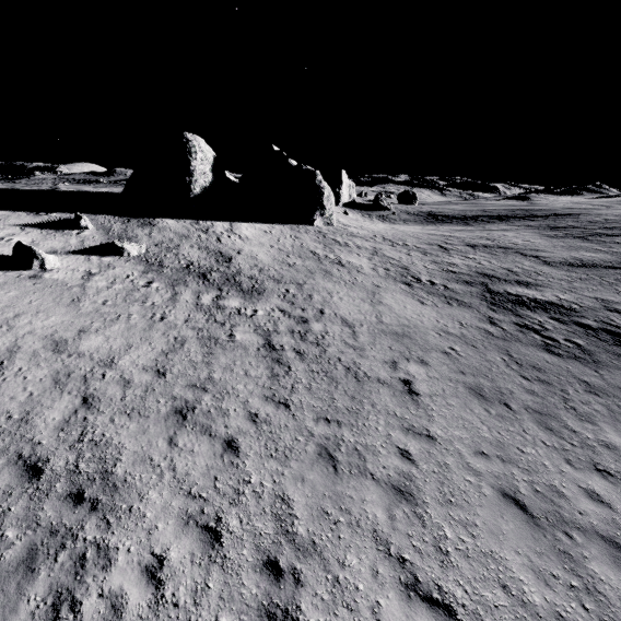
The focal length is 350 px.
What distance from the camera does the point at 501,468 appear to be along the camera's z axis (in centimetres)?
859

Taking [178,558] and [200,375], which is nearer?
[178,558]

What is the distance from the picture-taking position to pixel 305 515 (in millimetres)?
7142

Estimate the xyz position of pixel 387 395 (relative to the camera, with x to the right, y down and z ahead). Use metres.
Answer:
(2.45, 2.68, 11.17)

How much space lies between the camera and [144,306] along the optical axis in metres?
15.4

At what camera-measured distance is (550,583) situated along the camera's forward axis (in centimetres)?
620

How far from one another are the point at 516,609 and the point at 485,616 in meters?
0.56

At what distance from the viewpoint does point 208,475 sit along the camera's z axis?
308 inches

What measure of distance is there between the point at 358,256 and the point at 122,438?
21.8 m

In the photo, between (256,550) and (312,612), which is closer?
(312,612)

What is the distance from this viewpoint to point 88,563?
5.93m

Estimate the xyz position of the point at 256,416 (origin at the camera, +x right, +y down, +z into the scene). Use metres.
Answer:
(-1.51, 2.93, 9.79)

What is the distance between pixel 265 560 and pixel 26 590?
367cm

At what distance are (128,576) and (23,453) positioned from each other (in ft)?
13.6

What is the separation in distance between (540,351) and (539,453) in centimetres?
669

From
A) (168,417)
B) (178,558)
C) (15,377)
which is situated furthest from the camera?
(15,377)

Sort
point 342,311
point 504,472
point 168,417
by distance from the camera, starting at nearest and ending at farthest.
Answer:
1. point 504,472
2. point 168,417
3. point 342,311

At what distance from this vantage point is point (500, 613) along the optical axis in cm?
573

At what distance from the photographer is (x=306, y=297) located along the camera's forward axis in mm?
18615

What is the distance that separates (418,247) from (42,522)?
31152 mm

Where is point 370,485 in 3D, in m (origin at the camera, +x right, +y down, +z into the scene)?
(1.33, 3.92, 7.91)

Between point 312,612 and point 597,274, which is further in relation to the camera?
point 597,274

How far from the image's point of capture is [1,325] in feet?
40.4
